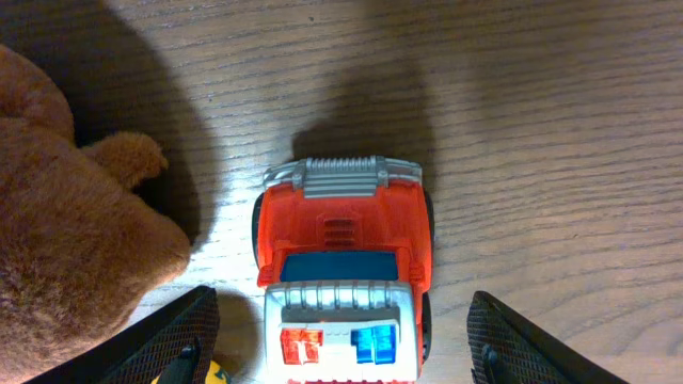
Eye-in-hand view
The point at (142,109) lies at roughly 14 centimeters from the camera.
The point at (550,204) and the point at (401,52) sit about 9 centimeters from each other.
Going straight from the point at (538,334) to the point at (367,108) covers 9 centimeters.
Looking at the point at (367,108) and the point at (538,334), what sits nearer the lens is the point at (538,334).
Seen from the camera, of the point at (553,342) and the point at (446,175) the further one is the point at (446,175).
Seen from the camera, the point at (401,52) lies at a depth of 13 centimeters.
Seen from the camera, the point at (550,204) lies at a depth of 14 centimeters.
